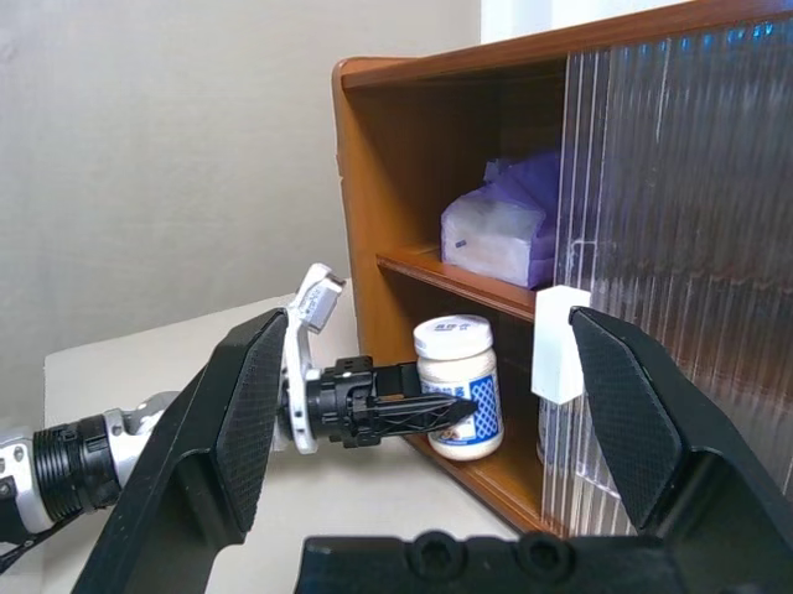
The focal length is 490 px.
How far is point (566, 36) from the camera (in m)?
0.19
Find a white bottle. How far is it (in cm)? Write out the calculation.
Position in the image: (455, 353)
Edge pixels: (450, 316), (470, 459)
Span in pixels = √((470 - 450)² + (459 - 316)²) = 144 px
True span ≈ 9.9 cm
Depth = focal length · true span / span in pixels = 490 · 9.9 / 144 = 33.7 cm
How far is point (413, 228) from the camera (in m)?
0.39
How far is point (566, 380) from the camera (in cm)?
23.2
